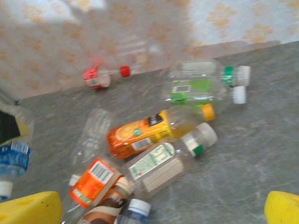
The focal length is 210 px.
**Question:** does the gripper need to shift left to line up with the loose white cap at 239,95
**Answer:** no

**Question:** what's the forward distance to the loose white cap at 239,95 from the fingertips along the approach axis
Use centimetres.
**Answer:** 28

